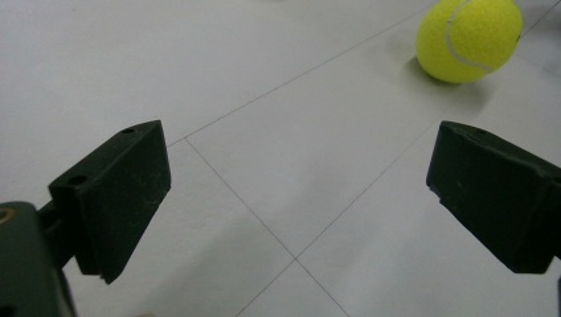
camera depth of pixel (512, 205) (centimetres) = 7
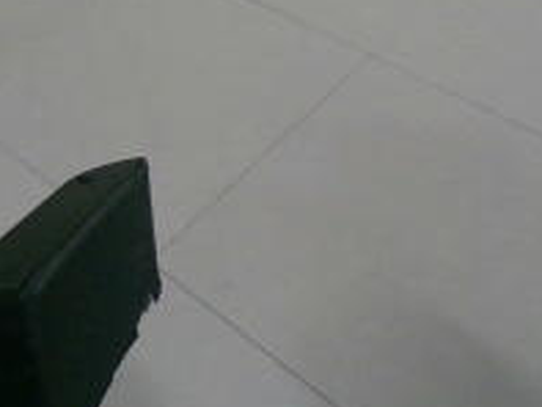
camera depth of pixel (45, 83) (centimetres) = 19
